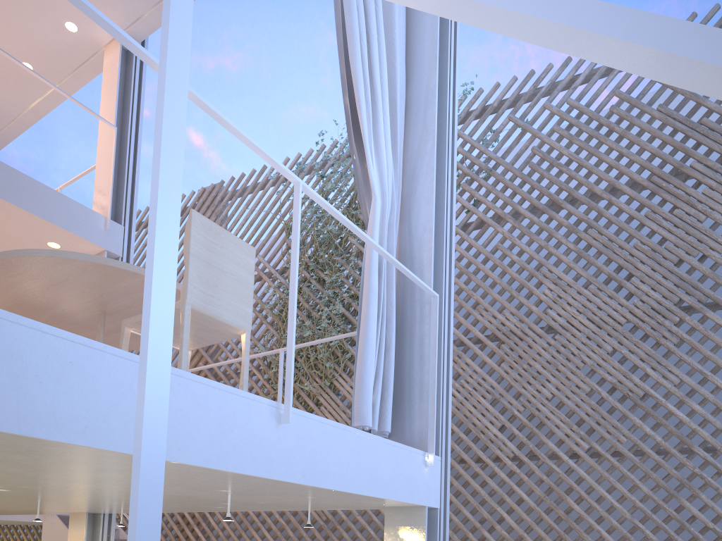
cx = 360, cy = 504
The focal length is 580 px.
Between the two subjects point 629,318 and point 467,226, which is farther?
point 467,226

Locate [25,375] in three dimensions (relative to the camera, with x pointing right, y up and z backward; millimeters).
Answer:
(-464, 178, -804)

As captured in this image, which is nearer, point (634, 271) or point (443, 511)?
point (443, 511)

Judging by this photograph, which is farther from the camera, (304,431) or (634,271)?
(634,271)

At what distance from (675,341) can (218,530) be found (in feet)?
10.8

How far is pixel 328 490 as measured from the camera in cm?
141

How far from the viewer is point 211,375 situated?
4.66 metres

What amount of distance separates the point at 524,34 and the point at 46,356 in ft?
2.59

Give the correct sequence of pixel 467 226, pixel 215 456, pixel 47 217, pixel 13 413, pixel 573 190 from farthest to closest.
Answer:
pixel 467 226
pixel 573 190
pixel 47 217
pixel 215 456
pixel 13 413

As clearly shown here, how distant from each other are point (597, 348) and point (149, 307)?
3376 mm

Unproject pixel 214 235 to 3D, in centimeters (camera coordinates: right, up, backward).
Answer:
(-32, 59, -128)

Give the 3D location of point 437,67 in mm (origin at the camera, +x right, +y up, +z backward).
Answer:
(249, 1417, -1885)

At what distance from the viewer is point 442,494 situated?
73.0 inches

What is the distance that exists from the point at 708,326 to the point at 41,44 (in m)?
4.40

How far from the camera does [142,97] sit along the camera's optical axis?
10.2ft

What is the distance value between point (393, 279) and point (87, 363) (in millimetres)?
1175

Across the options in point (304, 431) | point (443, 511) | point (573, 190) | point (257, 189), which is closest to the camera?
point (304, 431)

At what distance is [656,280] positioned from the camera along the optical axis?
317 cm

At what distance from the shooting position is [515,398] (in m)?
3.54

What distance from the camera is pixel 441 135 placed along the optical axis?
194 cm

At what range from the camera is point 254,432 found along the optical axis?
1167mm

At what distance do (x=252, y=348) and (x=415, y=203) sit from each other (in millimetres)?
2746

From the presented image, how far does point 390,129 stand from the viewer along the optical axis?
1.89 metres
